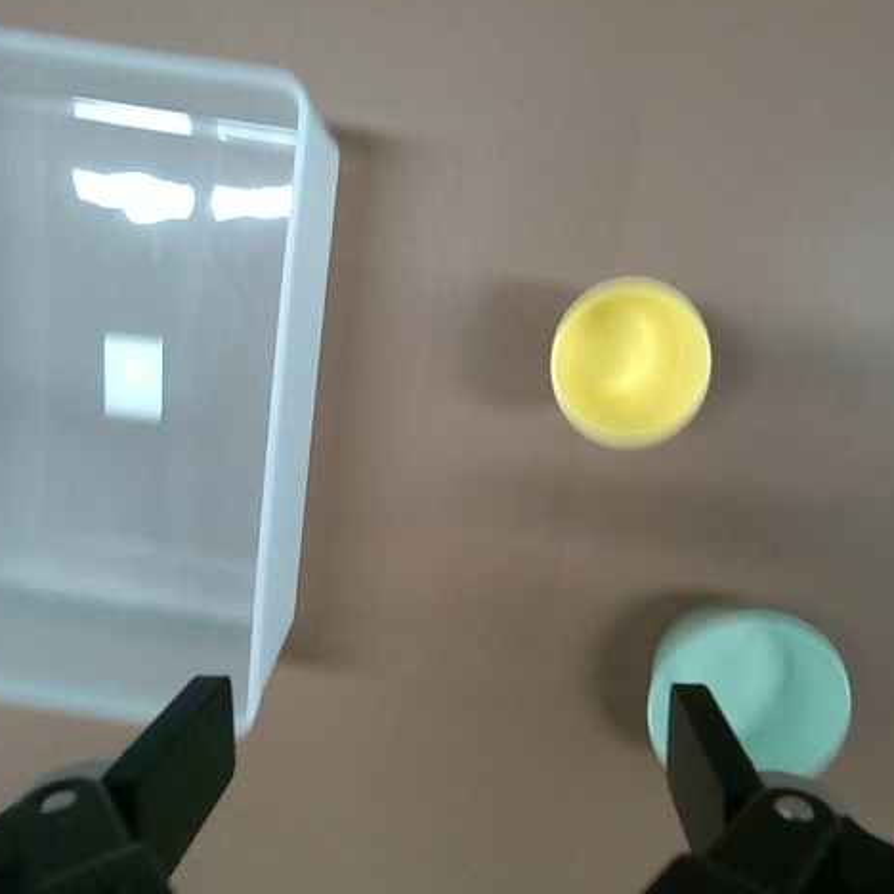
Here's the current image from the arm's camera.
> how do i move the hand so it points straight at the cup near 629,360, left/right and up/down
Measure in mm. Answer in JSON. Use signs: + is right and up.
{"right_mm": 86, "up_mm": 87}
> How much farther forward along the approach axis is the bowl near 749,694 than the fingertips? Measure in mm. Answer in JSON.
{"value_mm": 308}
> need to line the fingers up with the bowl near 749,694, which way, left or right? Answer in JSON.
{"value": "right"}
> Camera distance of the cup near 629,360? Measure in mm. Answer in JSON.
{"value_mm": 433}
